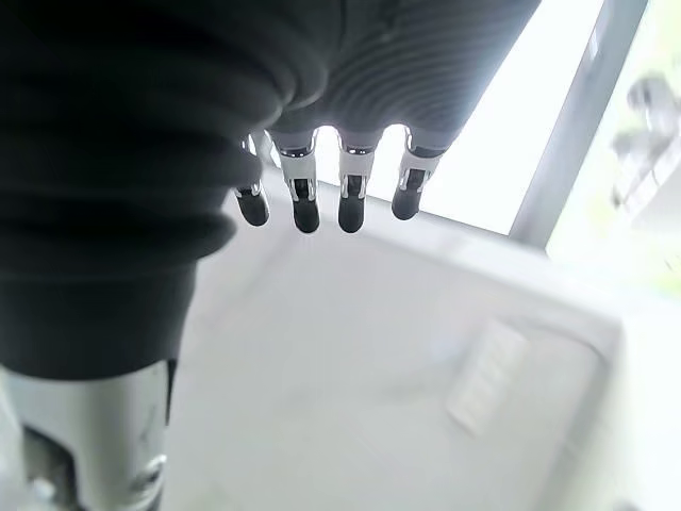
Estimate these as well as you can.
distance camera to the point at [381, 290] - 78.3 cm
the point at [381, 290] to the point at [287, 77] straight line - 74.7 cm
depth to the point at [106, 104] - 4.0 cm
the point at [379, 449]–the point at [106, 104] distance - 83.4 cm
